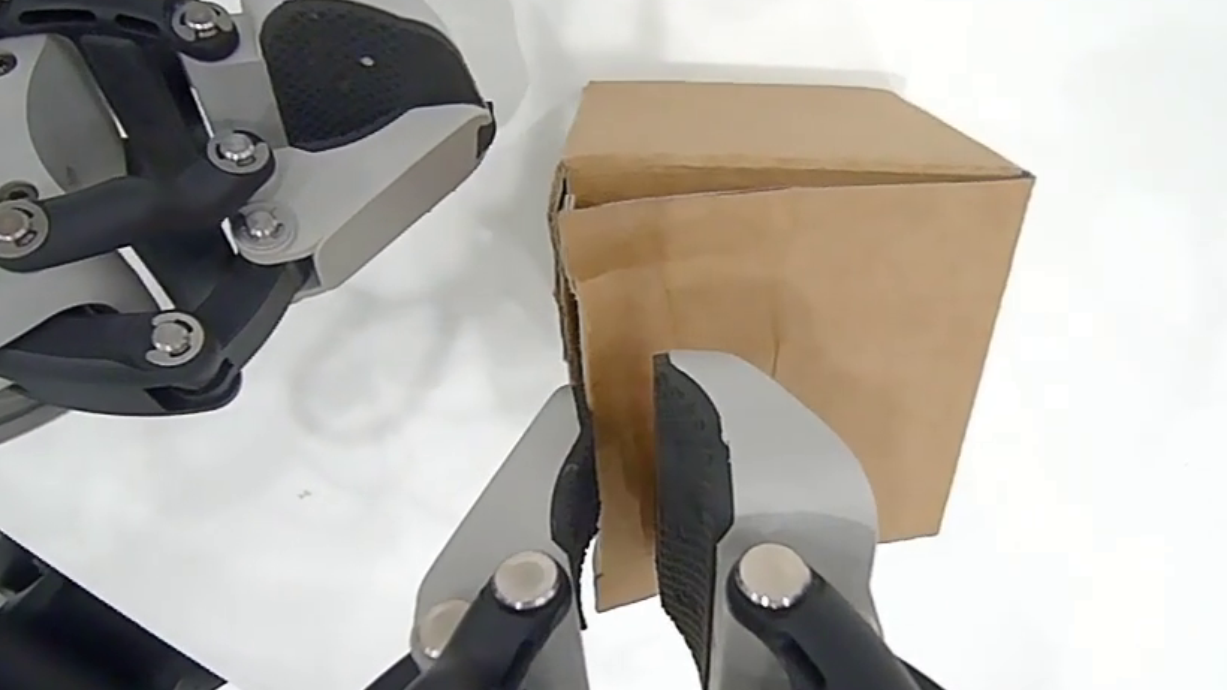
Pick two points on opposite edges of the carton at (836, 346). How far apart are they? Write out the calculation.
Physical size ≈ 7.9 cm
Edges: (564, 346), (989, 346)
Size in the image = 989 − 564 = 425 px
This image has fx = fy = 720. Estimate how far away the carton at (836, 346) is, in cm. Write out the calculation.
Depth = focal length × physical size ÷ size in the image = 720 × 7.9 ÷ 425 = 13.4 cm
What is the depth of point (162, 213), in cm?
11.0
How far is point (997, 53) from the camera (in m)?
0.183
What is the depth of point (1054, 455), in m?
0.250
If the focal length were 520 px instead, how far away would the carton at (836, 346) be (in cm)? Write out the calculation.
Depth = focal length × physical size ÷ size in the image = 520 × 7.9 ÷ 425 = 9.7 cm
